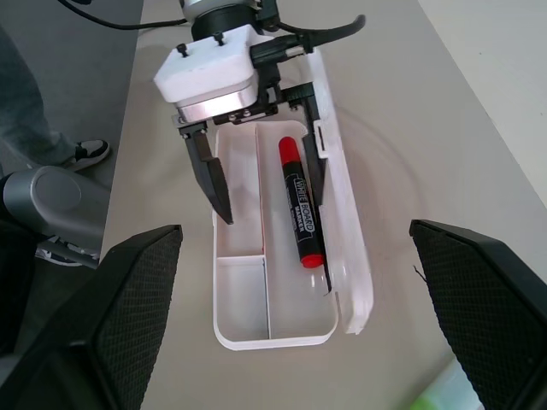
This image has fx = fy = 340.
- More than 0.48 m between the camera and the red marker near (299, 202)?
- Nope
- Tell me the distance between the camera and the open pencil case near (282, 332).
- 0.237 m
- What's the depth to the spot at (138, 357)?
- 0.069 m
